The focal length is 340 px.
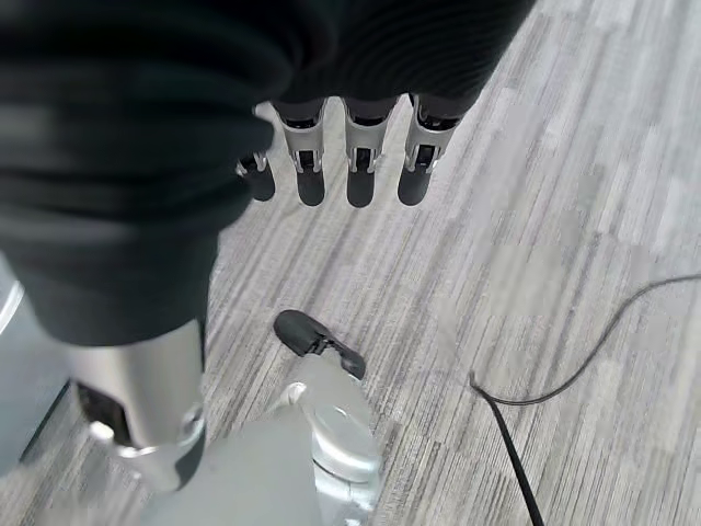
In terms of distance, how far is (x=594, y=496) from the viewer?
546 millimetres

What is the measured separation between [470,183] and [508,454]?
0.481m

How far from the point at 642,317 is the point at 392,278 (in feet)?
1.421

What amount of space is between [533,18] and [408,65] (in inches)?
36.02

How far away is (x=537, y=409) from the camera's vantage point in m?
0.579

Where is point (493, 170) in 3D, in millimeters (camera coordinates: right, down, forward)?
(307, -206, 662)

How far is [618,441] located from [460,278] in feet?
1.189

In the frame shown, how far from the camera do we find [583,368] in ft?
1.925

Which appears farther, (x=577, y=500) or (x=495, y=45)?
(x=577, y=500)

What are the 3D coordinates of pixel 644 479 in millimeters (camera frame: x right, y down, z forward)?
(503, 326, 545)

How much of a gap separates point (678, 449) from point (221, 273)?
83.6 cm

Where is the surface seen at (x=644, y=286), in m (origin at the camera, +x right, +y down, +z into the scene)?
(0.547, 0.016, 0.603)

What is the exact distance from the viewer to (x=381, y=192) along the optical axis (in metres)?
0.668

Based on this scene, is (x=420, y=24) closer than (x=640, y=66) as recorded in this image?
Yes

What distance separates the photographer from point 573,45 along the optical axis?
2.293ft

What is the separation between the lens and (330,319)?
2.049 feet

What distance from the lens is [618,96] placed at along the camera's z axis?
2.192ft

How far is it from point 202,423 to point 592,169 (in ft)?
2.634

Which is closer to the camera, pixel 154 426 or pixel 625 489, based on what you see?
pixel 154 426

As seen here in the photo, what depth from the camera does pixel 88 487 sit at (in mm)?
586

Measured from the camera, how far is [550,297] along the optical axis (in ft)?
2.007
